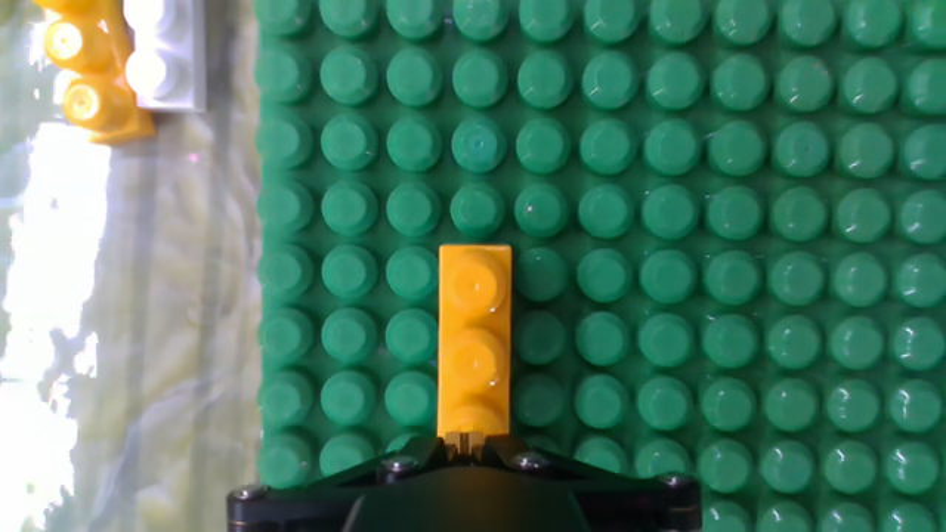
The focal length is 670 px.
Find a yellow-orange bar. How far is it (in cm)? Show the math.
Position in the image: (475, 265)
Endpoints: (439, 340), (510, 340)
Apparent span = 510 − 439 = 71 px
Real span ≈ 3.0 cm
Depth = focal length × real span / apparent span = 670 × 3.0 / 71 = 28.3 cm
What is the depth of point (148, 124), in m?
0.374
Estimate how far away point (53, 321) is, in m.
0.385
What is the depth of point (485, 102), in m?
0.322
